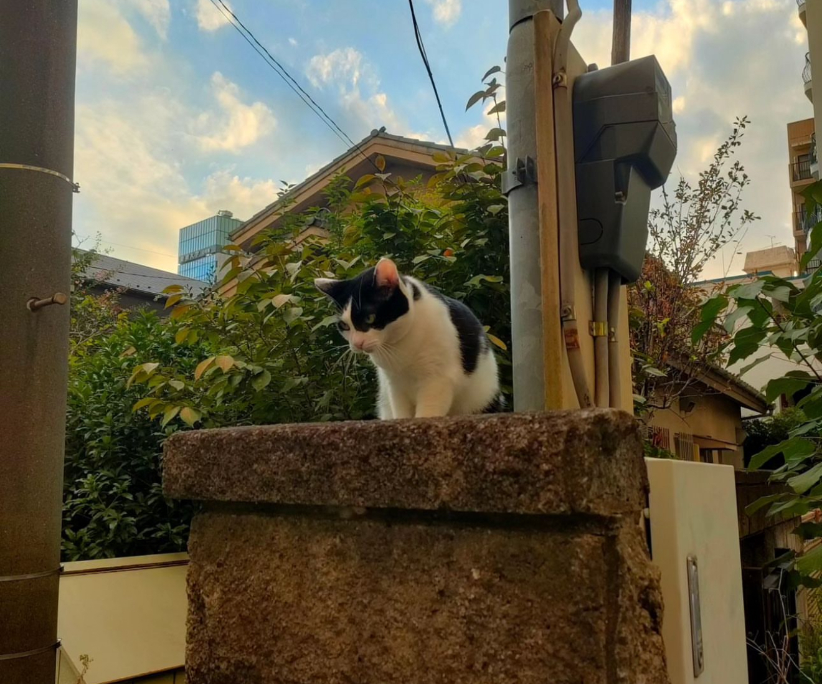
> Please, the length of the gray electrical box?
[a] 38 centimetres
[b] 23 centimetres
a
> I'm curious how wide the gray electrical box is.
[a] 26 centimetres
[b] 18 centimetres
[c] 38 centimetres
b
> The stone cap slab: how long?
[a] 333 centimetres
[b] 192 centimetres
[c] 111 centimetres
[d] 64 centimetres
d
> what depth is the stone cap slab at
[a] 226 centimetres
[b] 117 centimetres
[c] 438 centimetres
b
